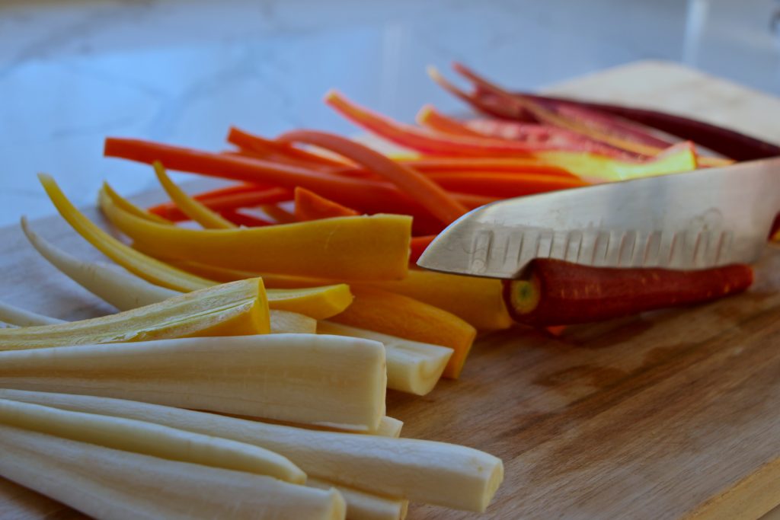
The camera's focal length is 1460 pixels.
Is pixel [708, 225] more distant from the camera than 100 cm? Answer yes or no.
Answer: No
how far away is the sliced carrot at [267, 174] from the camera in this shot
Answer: 58.0 cm
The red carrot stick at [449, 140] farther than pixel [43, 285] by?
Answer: 8.6 cm
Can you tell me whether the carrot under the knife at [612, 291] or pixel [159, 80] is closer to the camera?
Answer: The carrot under the knife at [612, 291]
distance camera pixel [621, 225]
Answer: 54.9 cm
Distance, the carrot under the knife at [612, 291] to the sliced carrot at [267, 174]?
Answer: 14.3 cm
